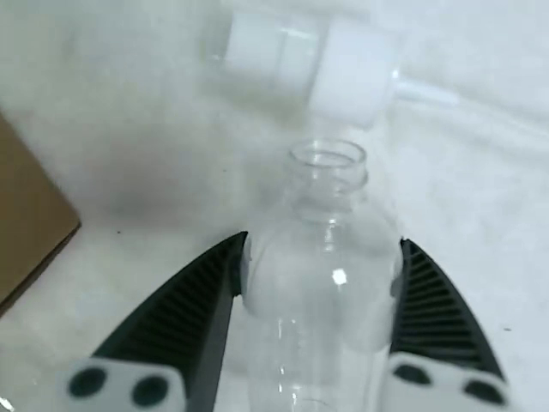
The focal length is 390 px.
How far is the spot at pixel <418, 191> from me, looking through this camera (cm)? Roughly is fine. -> Measured from the camera, the spot at pixel <418, 191> is 13 centimeters away.
How far back from the lens is the spot at pixel <207, 206> (cm)? Roughly is fine. -> Along the camera's viewing axis, the spot at pixel <207, 206> is 14 centimeters out.
the depth at the spot at pixel <88, 203> (cm)? Roughly is fine. -> From the viewpoint of this photo, the spot at pixel <88, 203> is 14 centimeters away.
how about the spot at pixel <169, 94>, is it farther than 30 centimeters from the camera -> No
